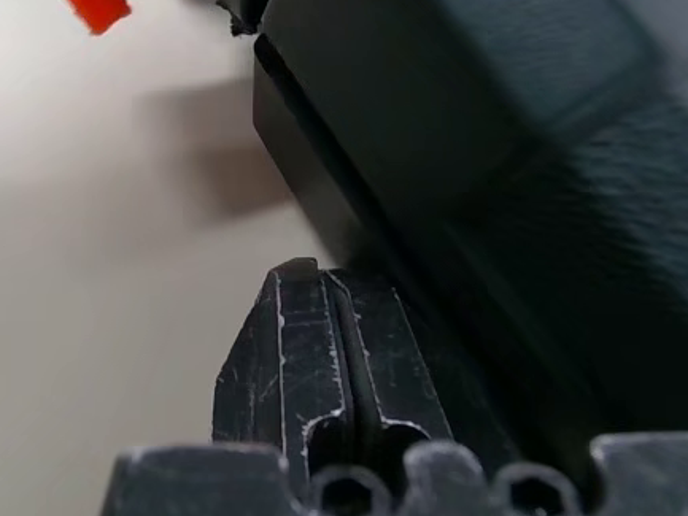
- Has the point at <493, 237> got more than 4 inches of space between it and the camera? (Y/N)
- N
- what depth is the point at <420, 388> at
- 2.6 inches
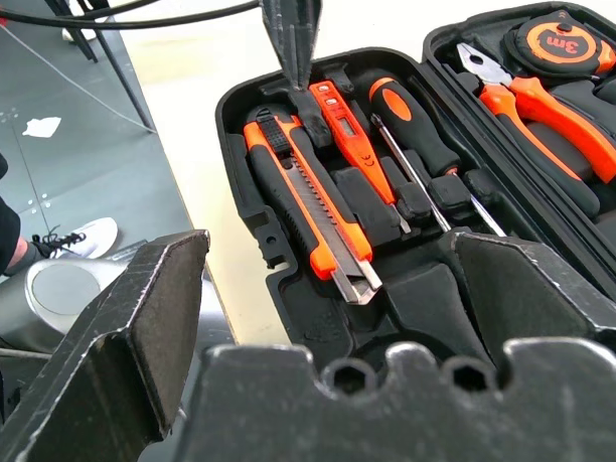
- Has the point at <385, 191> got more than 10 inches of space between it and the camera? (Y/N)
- N
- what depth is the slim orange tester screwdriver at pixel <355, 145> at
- 9.3 inches
